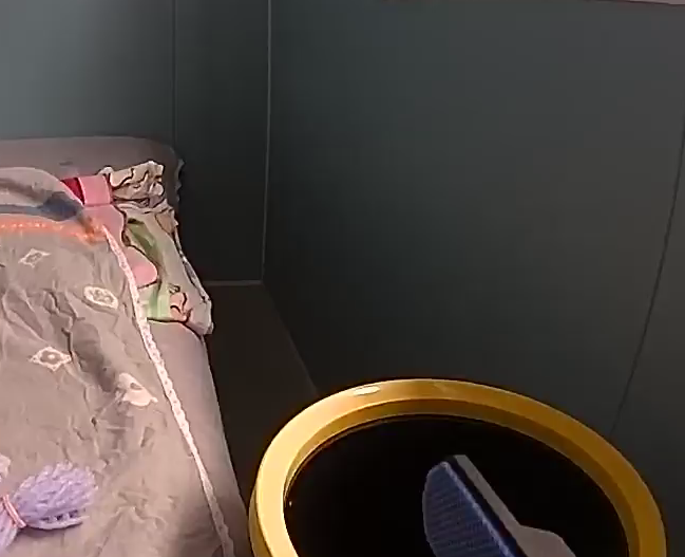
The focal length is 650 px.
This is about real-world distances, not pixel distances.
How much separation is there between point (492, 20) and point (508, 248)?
0.867ft

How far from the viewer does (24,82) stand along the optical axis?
1600 mm

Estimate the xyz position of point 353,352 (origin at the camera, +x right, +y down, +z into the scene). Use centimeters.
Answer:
(2.3, 14.3, 127.2)

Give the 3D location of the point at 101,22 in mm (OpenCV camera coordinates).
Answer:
(-635, -717, 1610)

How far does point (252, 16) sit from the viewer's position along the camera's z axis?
173.8 cm

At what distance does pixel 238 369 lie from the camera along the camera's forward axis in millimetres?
1551

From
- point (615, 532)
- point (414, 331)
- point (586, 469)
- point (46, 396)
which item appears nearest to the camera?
point (615, 532)

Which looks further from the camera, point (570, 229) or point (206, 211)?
point (206, 211)

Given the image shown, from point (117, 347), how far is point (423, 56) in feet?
1.960

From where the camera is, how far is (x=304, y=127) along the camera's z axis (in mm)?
1524

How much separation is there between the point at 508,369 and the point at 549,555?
67.4 centimetres

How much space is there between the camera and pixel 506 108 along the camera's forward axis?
0.719 metres

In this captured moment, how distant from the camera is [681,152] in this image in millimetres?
470

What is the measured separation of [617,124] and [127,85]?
1494 millimetres

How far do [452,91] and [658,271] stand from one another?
1.386ft

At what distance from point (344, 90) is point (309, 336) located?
0.607 metres

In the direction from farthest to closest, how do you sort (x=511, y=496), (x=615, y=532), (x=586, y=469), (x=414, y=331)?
(x=414, y=331)
(x=511, y=496)
(x=586, y=469)
(x=615, y=532)

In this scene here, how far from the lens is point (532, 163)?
67.8 centimetres

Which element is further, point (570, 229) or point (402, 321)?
point (402, 321)

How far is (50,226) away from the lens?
837 millimetres

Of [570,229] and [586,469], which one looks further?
[570,229]

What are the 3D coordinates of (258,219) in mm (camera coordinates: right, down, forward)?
(-256, -181, 1971)

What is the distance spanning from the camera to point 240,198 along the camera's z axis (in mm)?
1927
